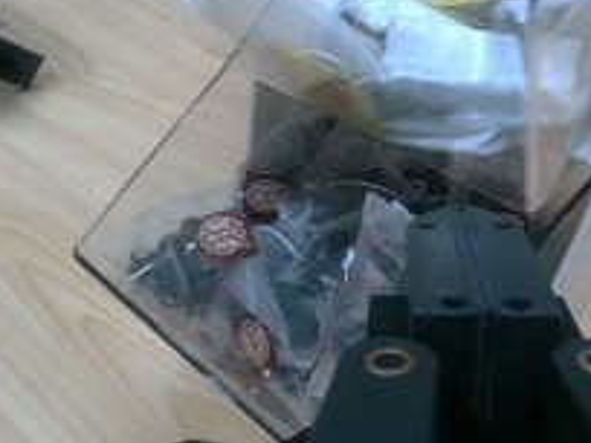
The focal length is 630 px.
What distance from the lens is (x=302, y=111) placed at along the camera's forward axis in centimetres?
25.1

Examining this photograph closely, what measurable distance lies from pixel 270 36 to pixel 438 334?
0.333 feet

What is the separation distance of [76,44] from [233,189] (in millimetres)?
296

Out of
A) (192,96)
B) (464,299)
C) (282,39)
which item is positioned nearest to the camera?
(464,299)

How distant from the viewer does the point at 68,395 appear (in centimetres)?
27.3

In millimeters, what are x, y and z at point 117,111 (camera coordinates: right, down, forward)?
(-109, -69, 419)

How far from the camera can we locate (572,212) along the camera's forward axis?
6.95 inches

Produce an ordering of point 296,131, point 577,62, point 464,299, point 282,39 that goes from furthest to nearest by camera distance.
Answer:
point 296,131 → point 282,39 → point 577,62 → point 464,299

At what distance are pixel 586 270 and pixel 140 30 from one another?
1.256ft

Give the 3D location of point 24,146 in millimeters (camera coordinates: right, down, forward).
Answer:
(-155, -44, 397)

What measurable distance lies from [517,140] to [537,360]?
0.07 metres

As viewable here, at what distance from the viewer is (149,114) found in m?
0.42

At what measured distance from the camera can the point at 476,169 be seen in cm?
14.8

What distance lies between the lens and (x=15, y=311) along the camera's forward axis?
0.31 m

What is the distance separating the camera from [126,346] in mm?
289

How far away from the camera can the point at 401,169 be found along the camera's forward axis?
0.23m

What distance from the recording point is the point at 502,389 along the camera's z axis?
0.259 ft

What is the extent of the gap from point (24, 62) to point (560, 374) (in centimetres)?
42.1

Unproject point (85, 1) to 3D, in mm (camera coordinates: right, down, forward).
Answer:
(-162, -174, 532)

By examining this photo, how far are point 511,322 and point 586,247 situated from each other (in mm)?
140

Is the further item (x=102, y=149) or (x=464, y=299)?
(x=102, y=149)

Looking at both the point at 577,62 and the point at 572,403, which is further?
the point at 577,62

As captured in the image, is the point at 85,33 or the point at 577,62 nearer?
the point at 577,62
